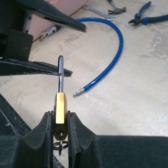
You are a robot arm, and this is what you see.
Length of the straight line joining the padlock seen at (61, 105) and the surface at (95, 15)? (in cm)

59.2 cm

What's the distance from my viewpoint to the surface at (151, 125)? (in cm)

35.2 cm

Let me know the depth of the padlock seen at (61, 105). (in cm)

12.9 cm

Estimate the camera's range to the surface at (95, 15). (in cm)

63.6 cm

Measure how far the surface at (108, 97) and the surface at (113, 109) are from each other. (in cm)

3.7 cm

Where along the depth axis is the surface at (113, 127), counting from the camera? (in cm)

35.7 cm

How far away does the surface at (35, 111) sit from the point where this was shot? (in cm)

40.4 cm

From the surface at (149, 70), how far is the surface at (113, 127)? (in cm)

19.3 cm

